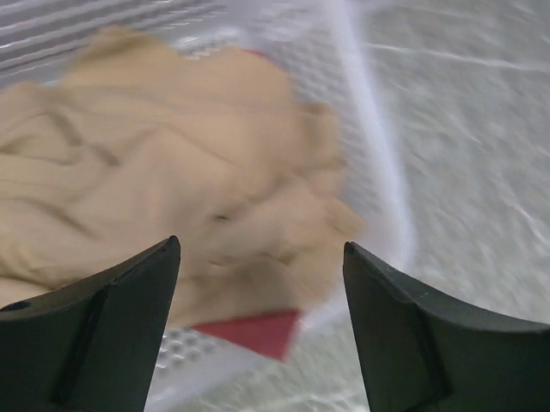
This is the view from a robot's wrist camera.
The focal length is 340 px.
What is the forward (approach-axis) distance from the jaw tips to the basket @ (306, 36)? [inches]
5.8in
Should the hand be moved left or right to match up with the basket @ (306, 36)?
right
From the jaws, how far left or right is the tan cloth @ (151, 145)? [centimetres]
7.0cm left
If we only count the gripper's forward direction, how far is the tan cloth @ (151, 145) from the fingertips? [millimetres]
79mm
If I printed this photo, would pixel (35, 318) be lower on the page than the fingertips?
yes
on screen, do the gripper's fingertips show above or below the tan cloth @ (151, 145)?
below
